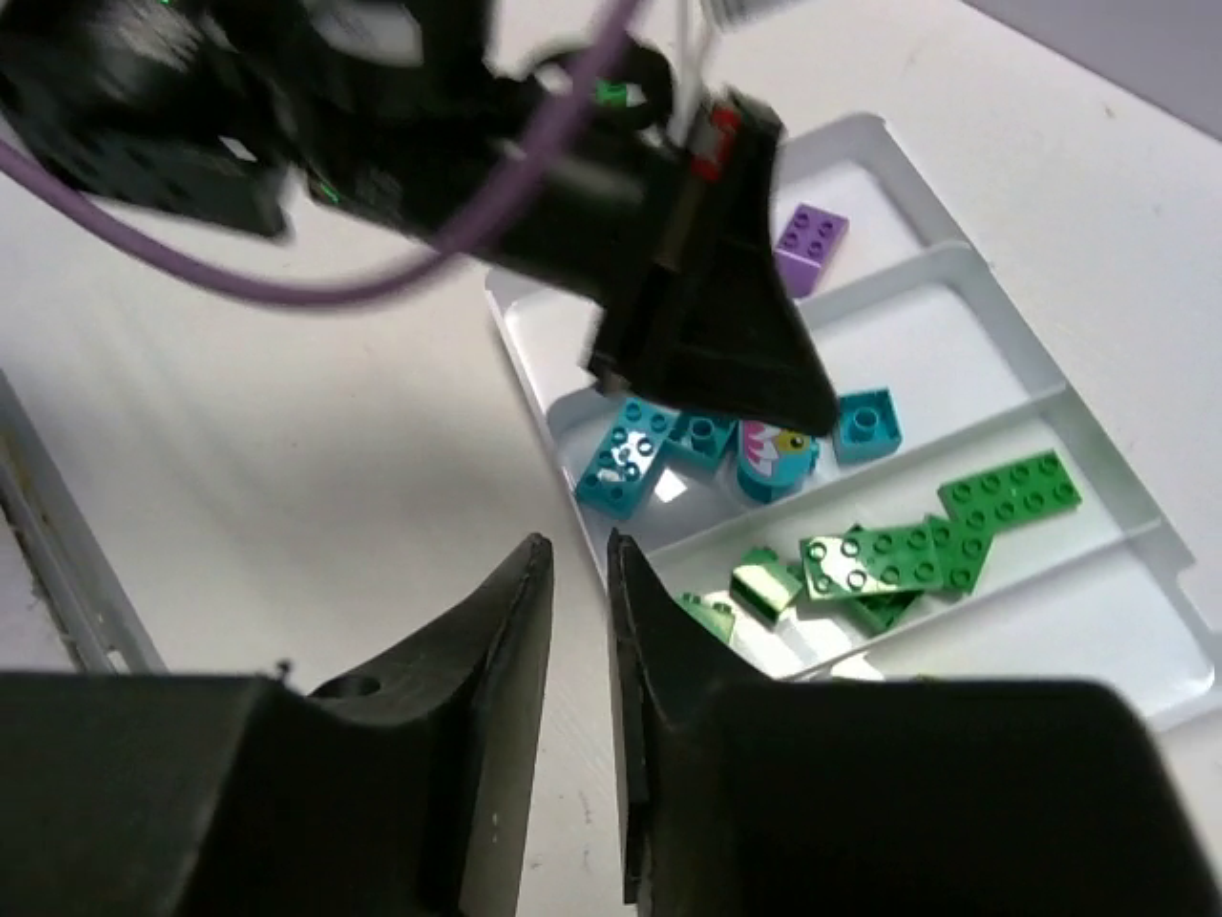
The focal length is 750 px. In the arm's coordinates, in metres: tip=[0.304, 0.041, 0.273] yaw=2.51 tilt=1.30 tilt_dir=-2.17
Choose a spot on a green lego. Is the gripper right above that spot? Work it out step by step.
Green lego: pixel (1024, 491)
Going straight down, the gripper lands at: (661, 701)
Offset right in the image ~ 0.193 m
Offset up in the image ~ 0.102 m
Image right, in the arm's axes = (cos(yaw), sin(yaw)) = (cos(2.51), sin(2.51)) = (-0.807, 0.590)
Image up, in the arm's axes = (-sin(yaw), cos(yaw)) = (-0.590, -0.807)
Move = offset right * image right + offset up * image up = 0.193 * (-0.807, 0.590) + 0.102 * (-0.590, -0.807) = (-0.216, 0.032) m
Target = tip + move = (0.304, 0.041) + (-0.216, 0.032) = (0.088, 0.073) m
Length of the move = sqrt((-0.216)**2 + 0.032**2) = 0.218 m
Lined up (within 0.02 m)? 0.218 >= 0.02, so no
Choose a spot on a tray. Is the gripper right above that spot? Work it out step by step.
Tray: pixel (1079, 597)
Going straight down, the gripper lands at: (661, 701)
Offset right in the image ~ 0.214 m
Offset up in the image ~ 0.048 m
Image right, in the arm's axes = (cos(yaw), sin(yaw)) = (cos(2.51), sin(2.51)) = (-0.807, 0.590)
Image up, in the arm's axes = (-sin(yaw), cos(yaw)) = (-0.590, -0.807)
Move = offset right * image right + offset up * image up = 0.214 * (-0.807, 0.590) + 0.048 * (-0.590, -0.807) = (-0.201, 0.088) m
Target = tip + move = (0.304, 0.041) + (-0.201, 0.088) = (0.103, 0.129) m
Length of the move = sqrt((-0.201)**2 + 0.088**2) = 0.219 m
Lined up (within 0.02 m)? 0.219 >= 0.02, so no
